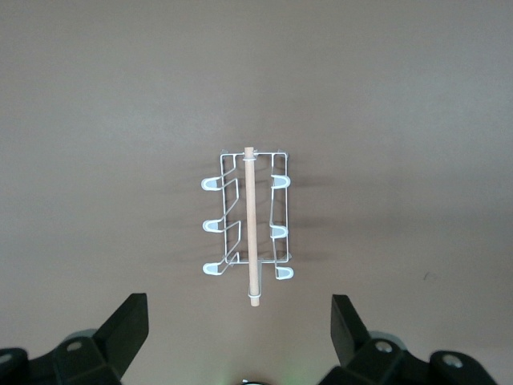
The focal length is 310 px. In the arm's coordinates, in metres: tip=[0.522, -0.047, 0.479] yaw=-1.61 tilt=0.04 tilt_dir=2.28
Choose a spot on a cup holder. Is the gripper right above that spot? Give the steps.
Cup holder: pixel (249, 228)
Going straight down, the gripper lands at: (261, 198)
Offset right in the picture ≈ -0.015 m
Offset up in the picture ≈ -0.025 m
Picture right, in the arm's axes = (cos(yaw), sin(yaw)) = (cos(-1.61), sin(-1.61)) = (-0.039, -0.999)
Picture up, in the arm's axes = (-sin(yaw), cos(yaw)) = (0.999, -0.039)
Move = offset right × picture right + offset up × picture up = -0.015 × (-0.039, -0.999) + (-0.025) × (0.999, -0.039) = (-0.024, 0.016) m
New position = tip + move = (0.522, -0.047) + (-0.024, 0.016) = (0.498, -0.031) m
Distance to move = √((-0.024)² + 0.016²) = 0.029 m
Lined up (within 0.02 m)? 0.029 ≥ 0.02, so no
